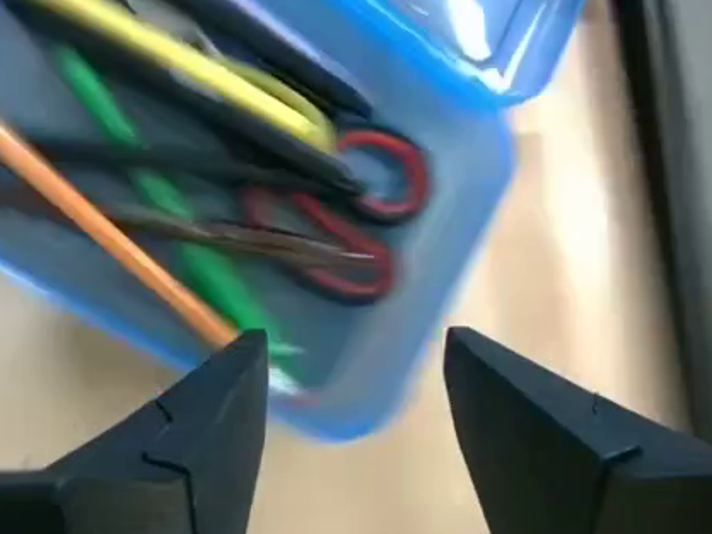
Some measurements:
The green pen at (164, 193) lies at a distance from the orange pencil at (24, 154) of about 4 cm.
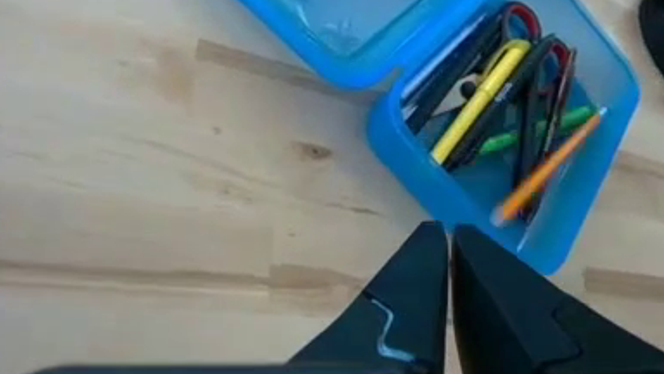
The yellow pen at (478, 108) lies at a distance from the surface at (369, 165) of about 9 cm.
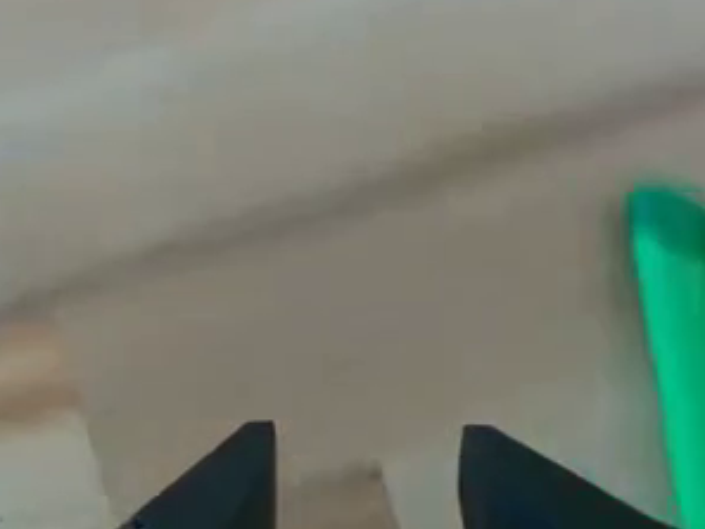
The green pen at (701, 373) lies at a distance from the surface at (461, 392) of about 4 cm.
